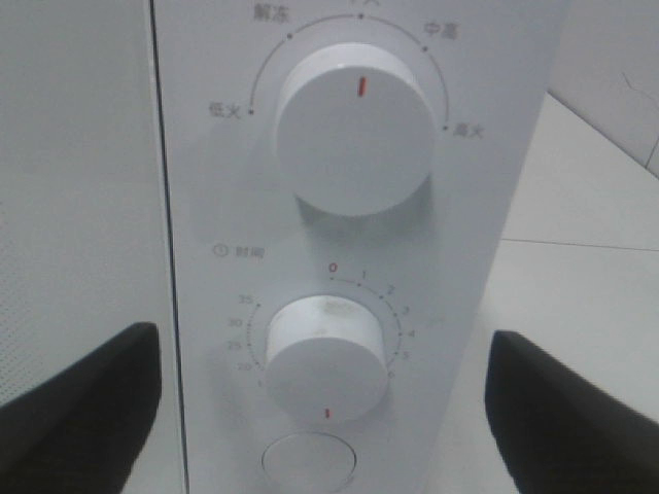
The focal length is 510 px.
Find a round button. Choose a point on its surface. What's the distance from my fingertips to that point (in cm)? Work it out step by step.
Where the fingertips would meet: at (351, 403), depth ≈ 11.6 cm
Round button: at (310, 464), depth ≈ 19.2 cm
Ahead = object depth - fingertip depth = 19.2 - 11.6 = 7.6 cm
Right of the fingertips ≈ -1.2 cm
Down from the fingertips ≈ 4.8 cm
Straight-line distance = √(ahead² + right² + down²) = √(7.6² + (-1.2)² + 4.8²) = 9.1 cm
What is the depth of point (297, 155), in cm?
11.4
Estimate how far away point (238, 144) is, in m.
0.126
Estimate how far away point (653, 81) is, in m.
0.601
